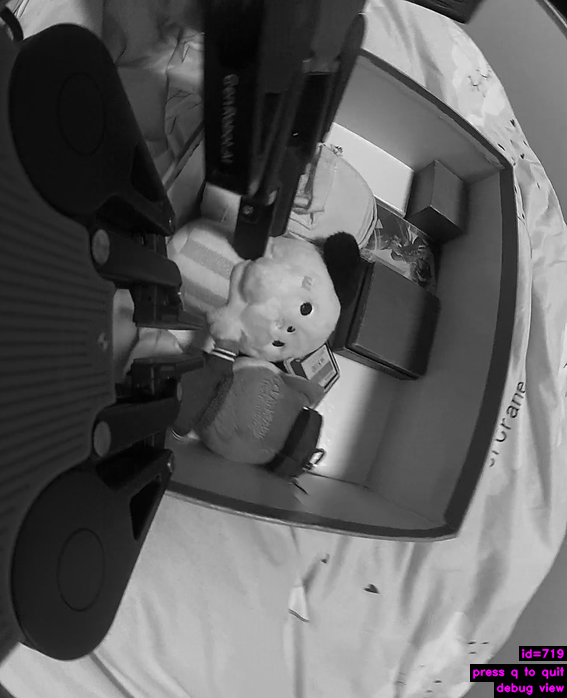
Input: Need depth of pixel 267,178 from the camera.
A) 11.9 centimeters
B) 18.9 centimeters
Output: A
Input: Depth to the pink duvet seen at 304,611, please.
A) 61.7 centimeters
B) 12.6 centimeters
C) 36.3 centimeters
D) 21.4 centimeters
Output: D
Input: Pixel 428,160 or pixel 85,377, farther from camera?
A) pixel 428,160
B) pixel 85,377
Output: A
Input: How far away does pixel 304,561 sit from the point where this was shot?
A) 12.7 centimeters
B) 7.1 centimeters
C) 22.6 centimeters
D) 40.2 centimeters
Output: C
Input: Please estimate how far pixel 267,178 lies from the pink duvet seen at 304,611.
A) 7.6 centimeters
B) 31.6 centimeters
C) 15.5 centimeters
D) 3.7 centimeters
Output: B
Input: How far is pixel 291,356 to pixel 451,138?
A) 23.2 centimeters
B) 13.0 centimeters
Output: A
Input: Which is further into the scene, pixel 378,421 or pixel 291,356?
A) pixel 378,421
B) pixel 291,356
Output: A
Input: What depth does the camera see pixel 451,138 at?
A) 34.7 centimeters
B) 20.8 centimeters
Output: B
